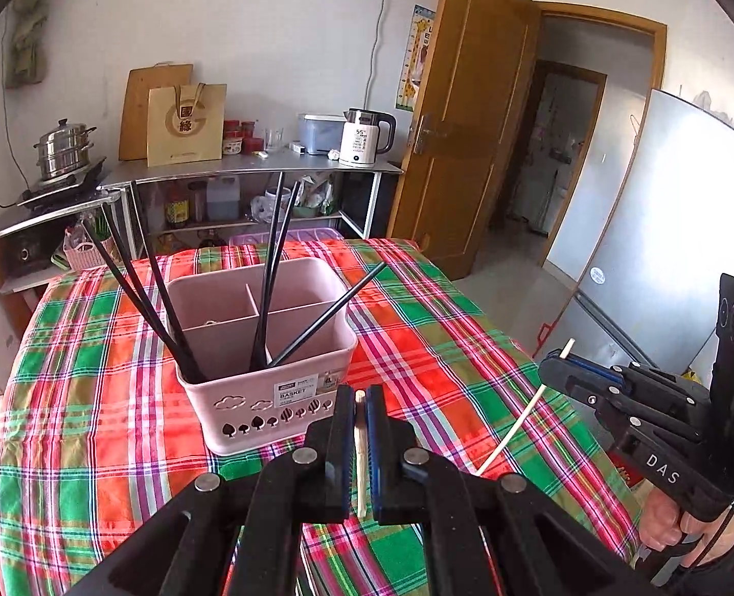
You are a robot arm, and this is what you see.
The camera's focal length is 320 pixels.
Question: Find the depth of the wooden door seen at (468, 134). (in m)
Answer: 1.342m

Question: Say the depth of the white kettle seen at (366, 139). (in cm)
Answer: 110.5cm

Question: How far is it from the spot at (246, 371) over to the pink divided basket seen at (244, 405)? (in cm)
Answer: 4.0cm

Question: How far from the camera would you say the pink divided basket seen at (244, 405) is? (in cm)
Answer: 22.6cm

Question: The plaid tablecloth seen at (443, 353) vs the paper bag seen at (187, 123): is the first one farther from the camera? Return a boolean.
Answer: False

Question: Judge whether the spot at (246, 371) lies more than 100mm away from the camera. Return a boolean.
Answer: True

